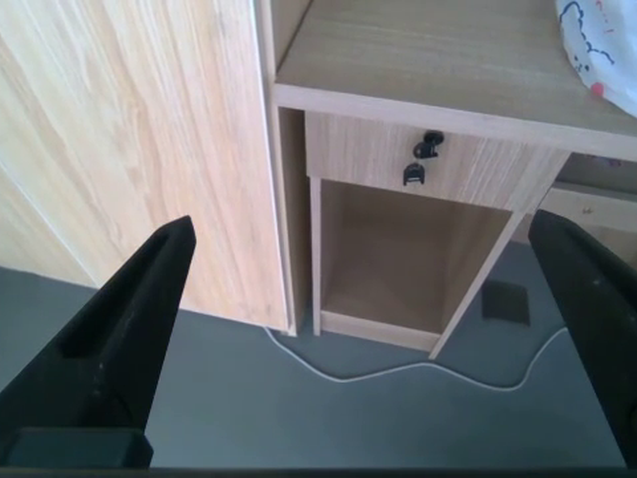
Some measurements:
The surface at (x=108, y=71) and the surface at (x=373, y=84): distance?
Roughly 28.7 cm.
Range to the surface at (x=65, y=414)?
Roughly 7.1 cm.
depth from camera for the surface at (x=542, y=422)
Roughly 91.8 cm.
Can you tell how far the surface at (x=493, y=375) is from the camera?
Roughly 97.5 cm.
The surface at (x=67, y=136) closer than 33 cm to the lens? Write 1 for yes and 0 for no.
0
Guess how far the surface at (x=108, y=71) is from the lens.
Roughly 47.6 cm.
